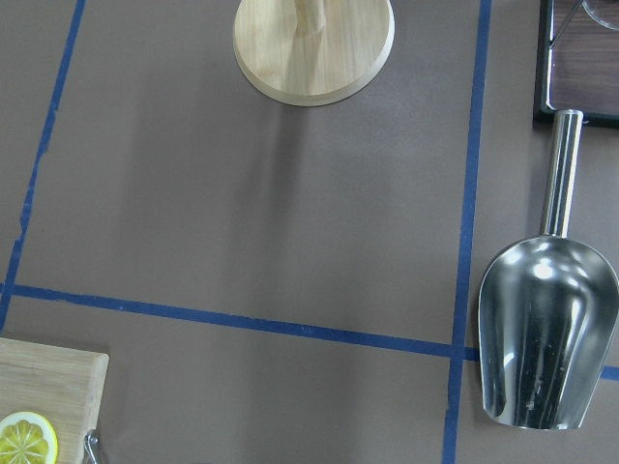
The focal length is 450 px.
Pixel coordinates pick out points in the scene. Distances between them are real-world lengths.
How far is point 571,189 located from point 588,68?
0.137m

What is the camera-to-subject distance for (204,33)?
43.8 centimetres

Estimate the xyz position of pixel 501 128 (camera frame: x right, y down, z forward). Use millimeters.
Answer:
(167, -90, 391)

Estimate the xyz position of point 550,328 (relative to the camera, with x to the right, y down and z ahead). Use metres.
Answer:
(0.176, 0.072, 0.328)

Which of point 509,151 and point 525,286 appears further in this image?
point 509,151

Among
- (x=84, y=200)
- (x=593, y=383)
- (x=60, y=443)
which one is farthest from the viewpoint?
(x=84, y=200)

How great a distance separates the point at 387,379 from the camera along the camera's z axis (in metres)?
0.362

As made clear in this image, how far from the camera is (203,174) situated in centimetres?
41.1

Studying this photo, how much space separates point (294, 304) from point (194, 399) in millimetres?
115

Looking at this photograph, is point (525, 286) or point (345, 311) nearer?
point (525, 286)

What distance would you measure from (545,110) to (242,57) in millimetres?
273

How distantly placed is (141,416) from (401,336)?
22.8cm

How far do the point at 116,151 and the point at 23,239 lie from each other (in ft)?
0.389

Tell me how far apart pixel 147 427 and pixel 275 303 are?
148 mm

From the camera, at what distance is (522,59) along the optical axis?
40.1 cm

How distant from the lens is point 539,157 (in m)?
0.383

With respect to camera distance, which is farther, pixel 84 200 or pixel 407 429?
pixel 84 200

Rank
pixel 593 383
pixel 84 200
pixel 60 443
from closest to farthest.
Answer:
1. pixel 593 383
2. pixel 60 443
3. pixel 84 200

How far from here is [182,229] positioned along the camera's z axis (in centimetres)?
40.3

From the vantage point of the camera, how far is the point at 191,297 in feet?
1.282

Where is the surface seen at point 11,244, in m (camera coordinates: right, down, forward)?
(-0.280, 0.013, 0.417)

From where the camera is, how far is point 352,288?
378mm

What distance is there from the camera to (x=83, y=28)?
1.487 ft
